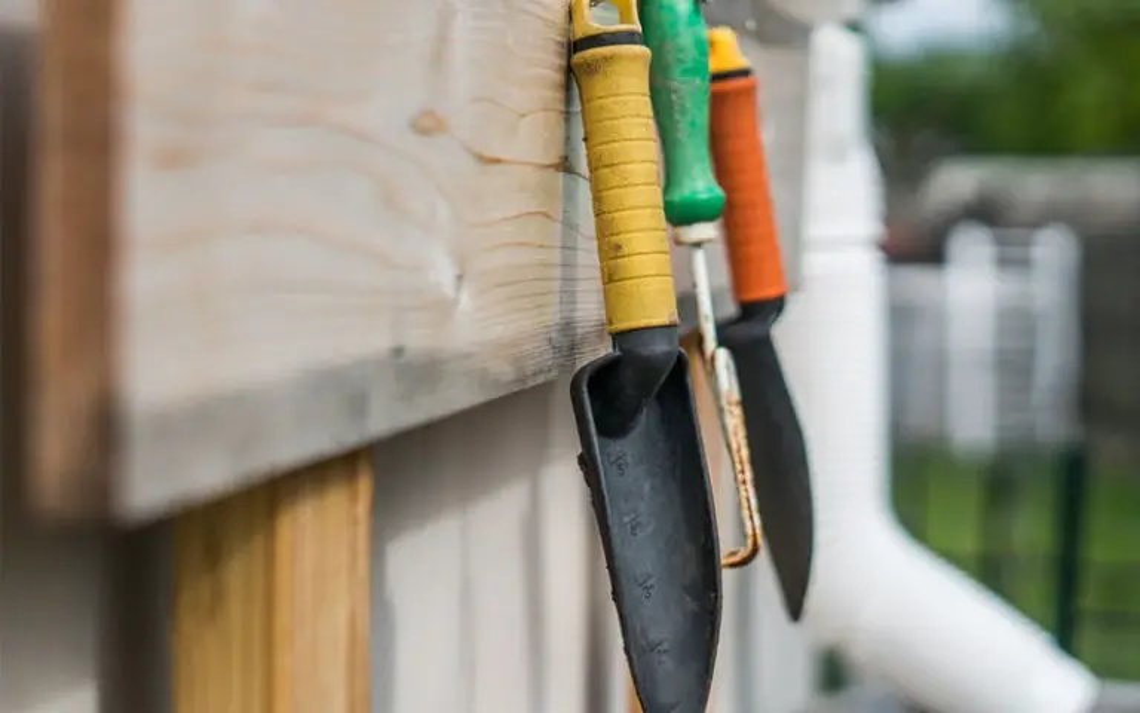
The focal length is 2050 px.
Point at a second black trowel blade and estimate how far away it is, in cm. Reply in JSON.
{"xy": [774, 450], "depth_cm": 97.1}
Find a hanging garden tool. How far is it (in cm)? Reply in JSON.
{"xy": [757, 321], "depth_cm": 98.6}
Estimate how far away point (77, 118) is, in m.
0.587
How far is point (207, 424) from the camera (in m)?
0.620
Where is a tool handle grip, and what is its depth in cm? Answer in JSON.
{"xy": [624, 181], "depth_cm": 81.1}
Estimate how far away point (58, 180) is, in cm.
58.7
